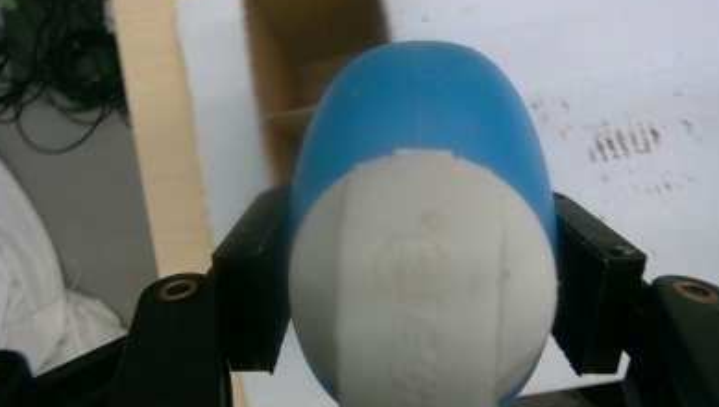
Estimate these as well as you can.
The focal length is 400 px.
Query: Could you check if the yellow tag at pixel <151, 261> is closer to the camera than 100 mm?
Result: Not visible.
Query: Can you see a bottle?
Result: Yes.
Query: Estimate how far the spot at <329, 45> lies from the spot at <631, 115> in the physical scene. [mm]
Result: 317 mm.
